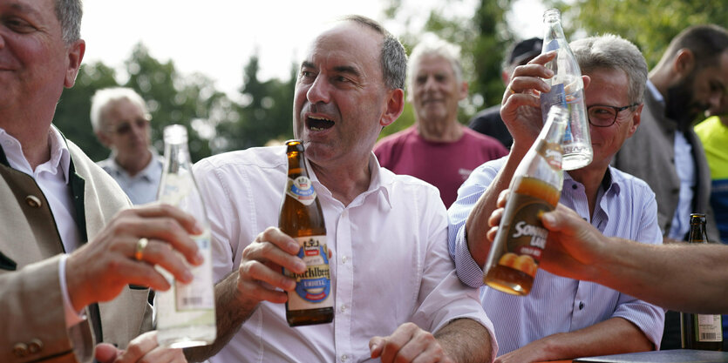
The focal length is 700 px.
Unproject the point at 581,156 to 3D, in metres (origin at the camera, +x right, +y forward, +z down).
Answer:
(0.83, 2.70, -0.10)

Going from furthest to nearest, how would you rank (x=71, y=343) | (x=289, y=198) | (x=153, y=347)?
(x=289, y=198), (x=153, y=347), (x=71, y=343)

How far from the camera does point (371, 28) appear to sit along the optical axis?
3447 millimetres

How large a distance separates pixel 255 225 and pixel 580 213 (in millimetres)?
1668

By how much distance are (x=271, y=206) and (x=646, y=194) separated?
2.04 metres

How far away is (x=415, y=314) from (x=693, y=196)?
3.19 metres

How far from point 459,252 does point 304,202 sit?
0.87 meters

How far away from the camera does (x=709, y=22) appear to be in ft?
39.0

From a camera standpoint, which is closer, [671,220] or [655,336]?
[655,336]

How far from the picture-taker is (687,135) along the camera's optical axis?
5.53 m

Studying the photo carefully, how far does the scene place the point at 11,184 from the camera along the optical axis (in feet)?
7.72

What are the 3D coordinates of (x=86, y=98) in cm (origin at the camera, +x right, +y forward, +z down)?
(-1851, 4700, -553)

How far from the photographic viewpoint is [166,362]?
7.38ft

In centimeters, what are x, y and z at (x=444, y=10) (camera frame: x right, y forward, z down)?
(313, 2748, -671)

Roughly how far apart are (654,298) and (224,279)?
5.07ft

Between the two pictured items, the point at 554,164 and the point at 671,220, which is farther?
the point at 671,220

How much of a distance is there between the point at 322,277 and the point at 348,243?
0.85 metres

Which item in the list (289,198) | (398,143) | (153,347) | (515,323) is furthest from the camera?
(398,143)

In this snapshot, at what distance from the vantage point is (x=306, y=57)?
3.30 metres

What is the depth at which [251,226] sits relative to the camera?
296cm

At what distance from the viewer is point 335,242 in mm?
3068

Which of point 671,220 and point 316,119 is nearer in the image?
point 316,119

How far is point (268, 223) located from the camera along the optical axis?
298 cm
